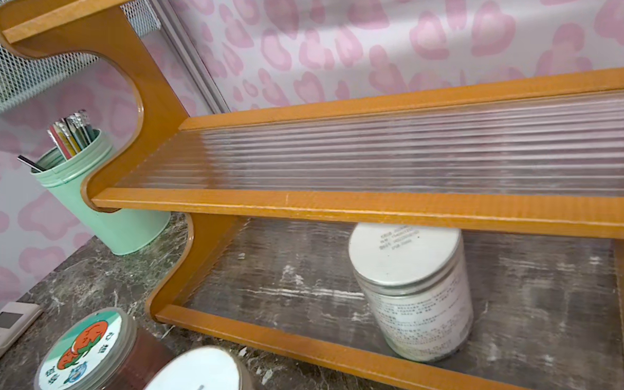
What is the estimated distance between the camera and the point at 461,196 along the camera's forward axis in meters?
0.199

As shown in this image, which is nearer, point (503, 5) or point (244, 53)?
point (503, 5)

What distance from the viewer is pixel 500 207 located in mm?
181

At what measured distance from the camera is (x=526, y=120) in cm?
23.7

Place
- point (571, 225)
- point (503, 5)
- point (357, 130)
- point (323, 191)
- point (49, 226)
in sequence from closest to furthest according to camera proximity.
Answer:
1. point (571, 225)
2. point (323, 191)
3. point (357, 130)
4. point (503, 5)
5. point (49, 226)

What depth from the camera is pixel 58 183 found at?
22.18 inches

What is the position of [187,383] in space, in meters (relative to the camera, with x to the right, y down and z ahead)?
(-0.086, 0.126, 0.262)

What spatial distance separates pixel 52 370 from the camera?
35.3cm

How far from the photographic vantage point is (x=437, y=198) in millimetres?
207

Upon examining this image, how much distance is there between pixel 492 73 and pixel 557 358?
36.7cm

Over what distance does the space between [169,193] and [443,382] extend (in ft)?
0.926

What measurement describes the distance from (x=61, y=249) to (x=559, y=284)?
0.829 m

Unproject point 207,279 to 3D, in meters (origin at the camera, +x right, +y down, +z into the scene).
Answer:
(-0.134, 0.107, 0.497)

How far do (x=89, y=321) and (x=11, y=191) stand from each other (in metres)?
0.436

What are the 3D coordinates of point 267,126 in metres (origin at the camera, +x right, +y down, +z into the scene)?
(-0.043, -0.066, 0.399)

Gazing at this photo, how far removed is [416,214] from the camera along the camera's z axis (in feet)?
0.670

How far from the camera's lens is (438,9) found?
47.4 centimetres

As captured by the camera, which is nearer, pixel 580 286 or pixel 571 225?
pixel 571 225

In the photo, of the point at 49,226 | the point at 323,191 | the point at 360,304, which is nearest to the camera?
the point at 323,191

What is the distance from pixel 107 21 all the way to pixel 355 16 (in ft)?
1.043

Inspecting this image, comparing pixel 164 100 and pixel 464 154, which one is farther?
pixel 164 100

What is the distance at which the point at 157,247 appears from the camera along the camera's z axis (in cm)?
62.4

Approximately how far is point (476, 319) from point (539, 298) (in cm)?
6.0
